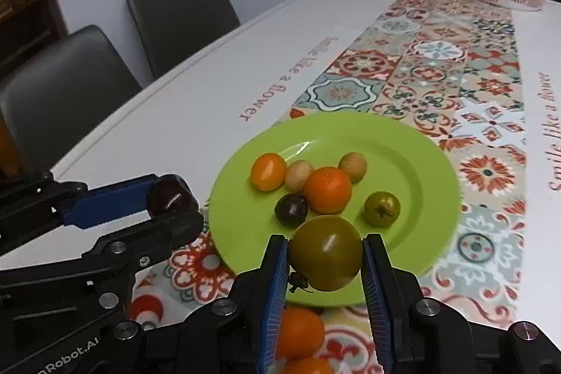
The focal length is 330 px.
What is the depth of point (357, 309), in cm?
21.8
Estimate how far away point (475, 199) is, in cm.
28.0
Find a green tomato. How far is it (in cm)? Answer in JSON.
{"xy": [326, 252], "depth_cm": 10.7}
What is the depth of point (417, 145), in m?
0.32
